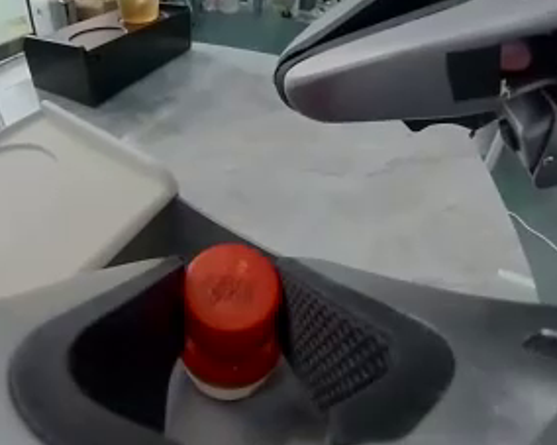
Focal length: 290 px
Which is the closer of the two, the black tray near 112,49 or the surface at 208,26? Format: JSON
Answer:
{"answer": "black tray near 112,49"}
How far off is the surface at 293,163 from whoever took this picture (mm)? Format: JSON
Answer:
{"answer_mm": 288}
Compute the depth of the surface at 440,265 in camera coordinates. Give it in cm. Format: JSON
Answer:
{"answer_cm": 23.8}
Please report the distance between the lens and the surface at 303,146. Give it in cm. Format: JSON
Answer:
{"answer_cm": 30.9}
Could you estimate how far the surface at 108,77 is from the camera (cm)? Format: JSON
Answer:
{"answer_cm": 29.0}
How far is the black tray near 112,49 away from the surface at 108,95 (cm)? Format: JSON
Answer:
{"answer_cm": 5.8}
